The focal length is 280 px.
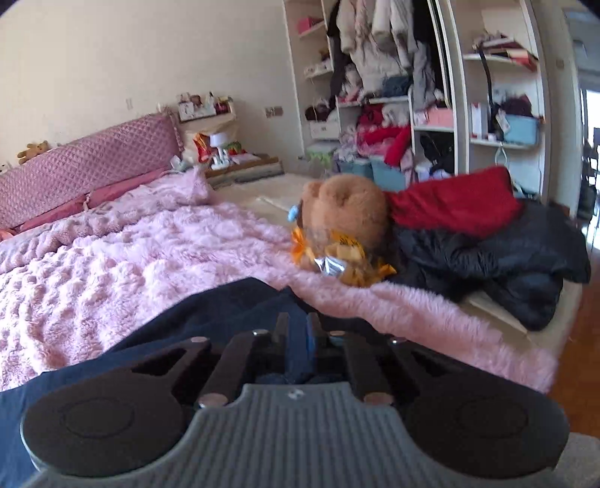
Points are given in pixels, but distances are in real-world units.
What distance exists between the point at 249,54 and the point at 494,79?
1.97 m

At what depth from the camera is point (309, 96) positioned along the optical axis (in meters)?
2.38

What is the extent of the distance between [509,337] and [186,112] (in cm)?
224.9

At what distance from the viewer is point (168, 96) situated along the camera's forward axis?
6.097 ft

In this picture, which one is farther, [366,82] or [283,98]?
[283,98]

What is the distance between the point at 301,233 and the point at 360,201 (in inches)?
4.16

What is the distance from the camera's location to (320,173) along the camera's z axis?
2307mm

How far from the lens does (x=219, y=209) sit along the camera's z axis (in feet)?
2.64

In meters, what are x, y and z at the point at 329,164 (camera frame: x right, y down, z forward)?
(0.268, -0.744, 2.303)

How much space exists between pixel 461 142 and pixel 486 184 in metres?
1.10

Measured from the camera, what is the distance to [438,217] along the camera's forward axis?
0.39 m

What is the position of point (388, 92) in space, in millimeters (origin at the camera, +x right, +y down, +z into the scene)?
(592, -1040, 1556)

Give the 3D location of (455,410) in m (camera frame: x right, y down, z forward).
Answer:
(0.035, 0.035, 0.049)

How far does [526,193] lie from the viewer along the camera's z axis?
3.820 ft

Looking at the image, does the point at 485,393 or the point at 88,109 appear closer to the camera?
the point at 485,393

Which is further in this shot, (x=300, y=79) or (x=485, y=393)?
(x=300, y=79)

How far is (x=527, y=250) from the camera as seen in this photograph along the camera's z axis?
0.26 m

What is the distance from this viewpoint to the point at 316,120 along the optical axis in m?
2.38

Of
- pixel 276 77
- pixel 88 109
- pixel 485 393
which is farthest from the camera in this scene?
pixel 276 77

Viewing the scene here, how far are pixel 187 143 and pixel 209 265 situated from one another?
1819 millimetres

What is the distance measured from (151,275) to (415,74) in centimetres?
175.3

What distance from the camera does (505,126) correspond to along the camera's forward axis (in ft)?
3.62

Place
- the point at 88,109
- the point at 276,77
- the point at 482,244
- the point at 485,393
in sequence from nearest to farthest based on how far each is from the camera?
the point at 485,393 < the point at 482,244 < the point at 88,109 < the point at 276,77
